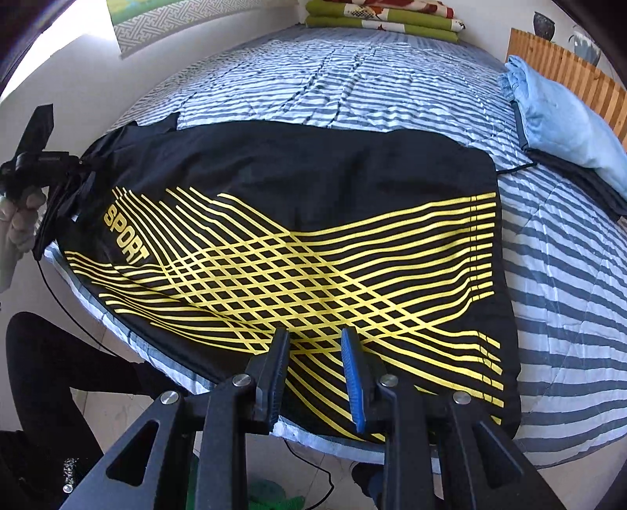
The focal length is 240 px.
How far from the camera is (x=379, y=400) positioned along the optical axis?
7.1 cm

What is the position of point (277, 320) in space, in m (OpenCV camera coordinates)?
(-0.020, 0.027, 0.128)

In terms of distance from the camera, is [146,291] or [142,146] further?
[142,146]

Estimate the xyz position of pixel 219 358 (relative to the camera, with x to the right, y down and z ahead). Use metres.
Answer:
(-0.049, 0.046, 0.113)

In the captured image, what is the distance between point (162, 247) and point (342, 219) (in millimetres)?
134

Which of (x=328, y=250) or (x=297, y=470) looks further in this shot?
(x=297, y=470)

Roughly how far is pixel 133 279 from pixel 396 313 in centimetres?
18.4

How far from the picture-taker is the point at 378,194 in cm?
15.0

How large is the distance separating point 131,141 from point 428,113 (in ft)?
1.367

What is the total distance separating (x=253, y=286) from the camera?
0.448 ft

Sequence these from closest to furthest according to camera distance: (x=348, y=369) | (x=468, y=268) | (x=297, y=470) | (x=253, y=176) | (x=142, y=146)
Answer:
(x=348, y=369) → (x=468, y=268) → (x=253, y=176) → (x=142, y=146) → (x=297, y=470)

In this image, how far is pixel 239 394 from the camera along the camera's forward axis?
2.73 inches

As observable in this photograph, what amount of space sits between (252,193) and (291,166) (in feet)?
0.112

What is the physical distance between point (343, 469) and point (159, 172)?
0.622m

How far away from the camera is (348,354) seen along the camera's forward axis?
3.78 inches

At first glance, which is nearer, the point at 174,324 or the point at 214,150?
the point at 174,324

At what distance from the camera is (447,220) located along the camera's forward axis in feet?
0.426

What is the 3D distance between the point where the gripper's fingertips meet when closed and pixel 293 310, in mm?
19

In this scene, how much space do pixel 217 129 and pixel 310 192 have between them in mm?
126

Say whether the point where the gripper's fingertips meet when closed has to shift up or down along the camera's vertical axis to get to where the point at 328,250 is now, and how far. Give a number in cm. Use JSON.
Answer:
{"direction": "up", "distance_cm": 4.8}

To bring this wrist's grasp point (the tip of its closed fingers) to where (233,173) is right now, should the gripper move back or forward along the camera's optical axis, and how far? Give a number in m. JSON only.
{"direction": "forward", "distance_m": 0.044}

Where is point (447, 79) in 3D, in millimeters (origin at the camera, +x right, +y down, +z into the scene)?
(242, -349, 294)

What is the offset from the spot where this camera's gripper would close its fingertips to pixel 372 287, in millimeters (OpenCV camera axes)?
(30, -27, 0)

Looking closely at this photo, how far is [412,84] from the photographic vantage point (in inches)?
11.00

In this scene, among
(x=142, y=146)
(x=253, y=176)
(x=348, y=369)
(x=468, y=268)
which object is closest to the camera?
(x=348, y=369)

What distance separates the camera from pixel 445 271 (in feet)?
0.403

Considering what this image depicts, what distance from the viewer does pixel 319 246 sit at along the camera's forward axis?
146 mm
